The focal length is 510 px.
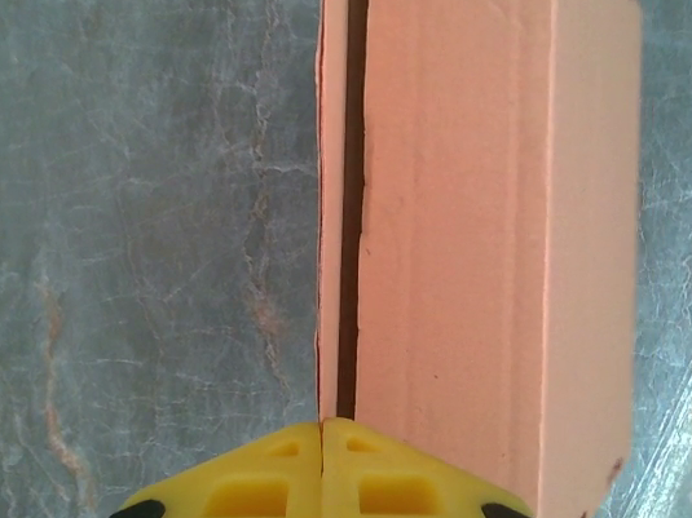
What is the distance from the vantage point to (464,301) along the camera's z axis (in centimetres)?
10.1

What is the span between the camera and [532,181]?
0.10 metres

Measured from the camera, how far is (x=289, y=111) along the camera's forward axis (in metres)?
0.21

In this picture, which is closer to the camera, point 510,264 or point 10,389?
point 510,264

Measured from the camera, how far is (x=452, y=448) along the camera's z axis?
0.10m

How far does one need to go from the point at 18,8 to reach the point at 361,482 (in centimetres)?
26.2

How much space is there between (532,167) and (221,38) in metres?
0.17

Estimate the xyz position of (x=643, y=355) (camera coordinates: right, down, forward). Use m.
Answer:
(0.112, 0.036, 0.197)

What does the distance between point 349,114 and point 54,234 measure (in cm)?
17.4

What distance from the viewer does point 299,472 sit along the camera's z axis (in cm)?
7.1

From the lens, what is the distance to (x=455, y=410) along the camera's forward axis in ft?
0.33

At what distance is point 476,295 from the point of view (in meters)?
0.10

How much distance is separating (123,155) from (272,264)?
0.272 feet

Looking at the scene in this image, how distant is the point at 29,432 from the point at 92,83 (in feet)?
0.53

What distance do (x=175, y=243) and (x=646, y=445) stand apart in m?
0.20

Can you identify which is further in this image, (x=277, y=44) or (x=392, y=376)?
(x=277, y=44)

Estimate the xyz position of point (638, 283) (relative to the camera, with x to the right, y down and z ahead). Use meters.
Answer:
(0.110, 0.009, 0.197)

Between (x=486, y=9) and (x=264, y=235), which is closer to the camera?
(x=486, y=9)

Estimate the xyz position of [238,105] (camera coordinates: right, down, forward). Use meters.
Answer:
(-0.046, -0.065, 0.213)

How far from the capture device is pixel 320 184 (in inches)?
8.25

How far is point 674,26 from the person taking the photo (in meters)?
0.20
